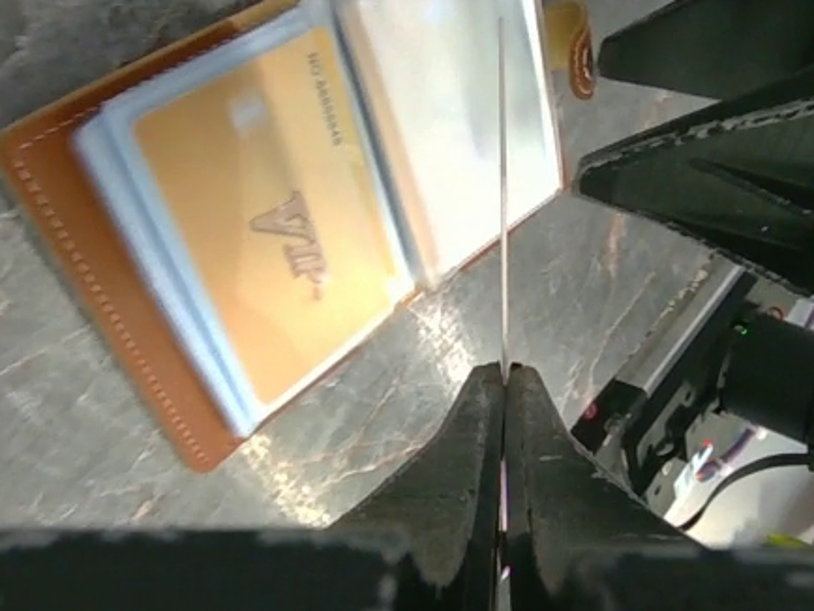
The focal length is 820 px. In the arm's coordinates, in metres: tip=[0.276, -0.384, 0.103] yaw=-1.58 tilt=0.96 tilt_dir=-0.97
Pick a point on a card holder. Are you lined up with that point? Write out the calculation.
Card holder: pixel (36, 160)
Spot straight below the gripper: (249, 272)
Offset right in the picture ≈ -0.041 m
Offset up in the picture ≈ 0.036 m
Picture right, in the arm's axes = (cos(yaw), sin(yaw)) = (cos(-1.58), sin(-1.58)) = (-0.009, -1.000)
Picture up, in the arm's axes = (-sin(yaw), cos(yaw)) = (1.000, -0.009)
Move = offset right * picture right + offset up * picture up = -0.041 * (-0.009, -1.000) + 0.036 * (1.000, -0.009) = (0.036, 0.041) m
Goal = tip + move = (0.276, -0.384) + (0.036, 0.041) = (0.312, -0.343) m
Length of the move = sqrt(0.036^2 + 0.041^2) = 0.055 m
Lined up (within 0.02 m)? 0.055 >= 0.02, so no
